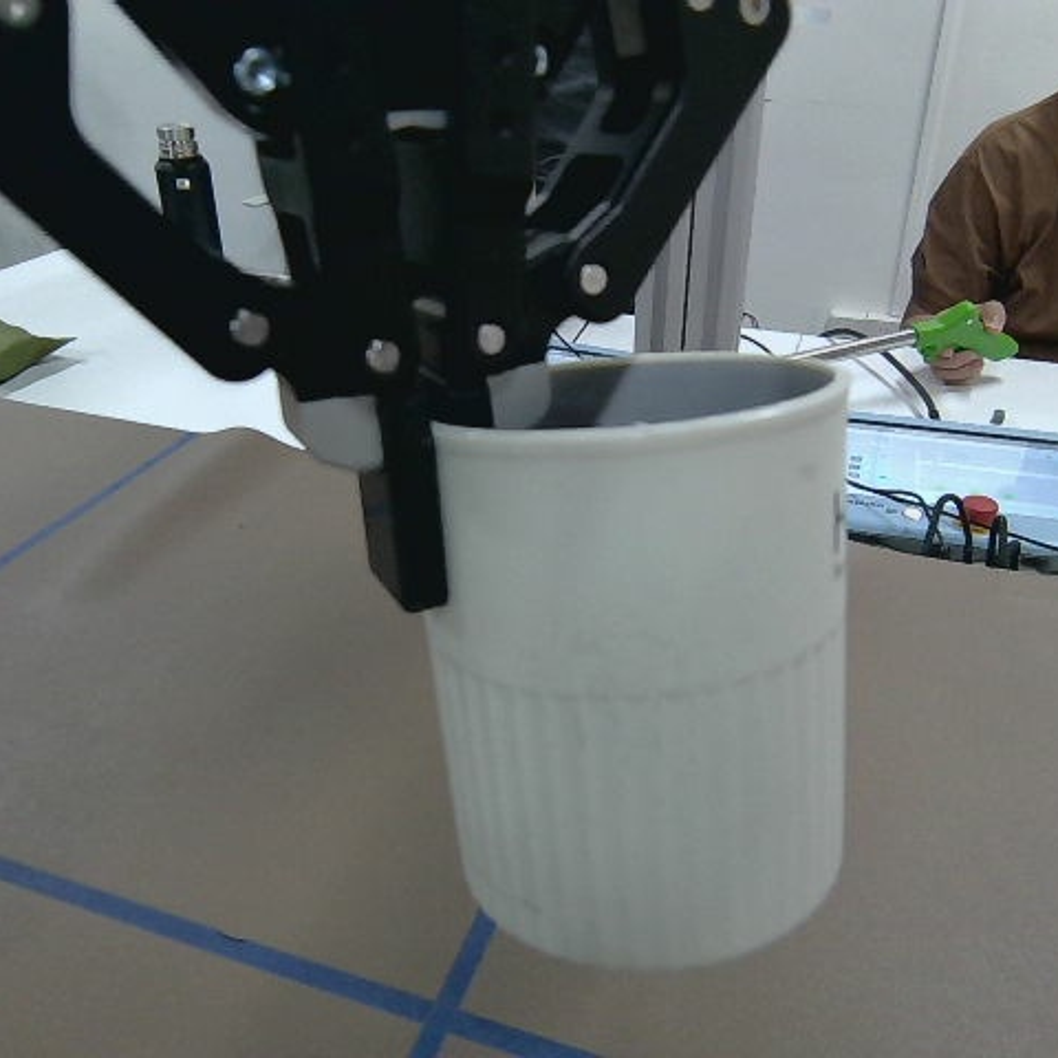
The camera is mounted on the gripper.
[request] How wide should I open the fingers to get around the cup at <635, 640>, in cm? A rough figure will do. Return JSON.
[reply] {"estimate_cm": 8}
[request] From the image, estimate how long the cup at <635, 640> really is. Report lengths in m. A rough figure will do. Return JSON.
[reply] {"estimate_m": 0.12}
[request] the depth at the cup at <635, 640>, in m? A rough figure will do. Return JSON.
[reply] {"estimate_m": 0.17}
